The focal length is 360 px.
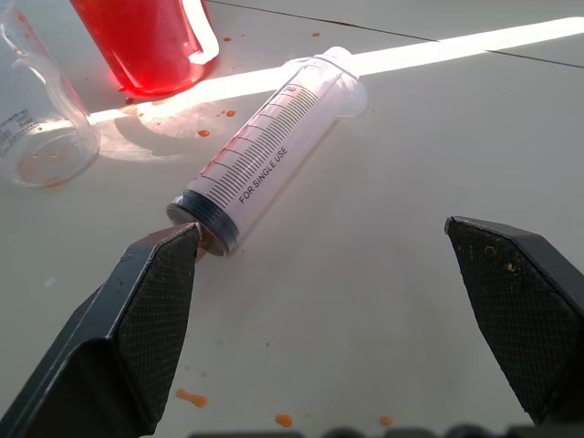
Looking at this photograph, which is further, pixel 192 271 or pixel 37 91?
pixel 37 91

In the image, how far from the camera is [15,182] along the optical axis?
231 millimetres

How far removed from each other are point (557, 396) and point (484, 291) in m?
0.026

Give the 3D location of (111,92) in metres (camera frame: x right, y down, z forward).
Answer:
(-0.142, -0.102, 0.288)

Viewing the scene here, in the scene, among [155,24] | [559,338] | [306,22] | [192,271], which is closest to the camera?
[559,338]

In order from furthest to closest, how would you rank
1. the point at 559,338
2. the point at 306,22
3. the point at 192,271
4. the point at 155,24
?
the point at 306,22
the point at 155,24
the point at 192,271
the point at 559,338

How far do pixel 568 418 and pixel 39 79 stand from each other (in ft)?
0.863

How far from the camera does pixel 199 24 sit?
0.255 m

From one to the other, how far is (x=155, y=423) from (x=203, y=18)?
0.265 metres

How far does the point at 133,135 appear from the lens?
252mm

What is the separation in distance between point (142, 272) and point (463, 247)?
0.259 feet

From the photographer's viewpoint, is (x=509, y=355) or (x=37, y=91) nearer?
(x=509, y=355)

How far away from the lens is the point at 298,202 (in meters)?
0.192

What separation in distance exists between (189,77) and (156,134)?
0.183 ft

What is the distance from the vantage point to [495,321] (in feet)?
0.260

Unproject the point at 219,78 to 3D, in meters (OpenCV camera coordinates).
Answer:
(-0.053, -0.109, 0.280)

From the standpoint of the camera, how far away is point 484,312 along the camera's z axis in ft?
0.276

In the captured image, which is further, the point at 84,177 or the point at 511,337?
the point at 84,177

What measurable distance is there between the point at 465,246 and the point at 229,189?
10.7 centimetres

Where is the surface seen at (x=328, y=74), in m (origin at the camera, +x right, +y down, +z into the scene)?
(0.023, -0.084, 0.209)

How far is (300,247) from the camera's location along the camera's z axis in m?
0.173

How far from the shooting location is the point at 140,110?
10.55 inches

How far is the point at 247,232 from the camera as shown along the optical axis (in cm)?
18.5
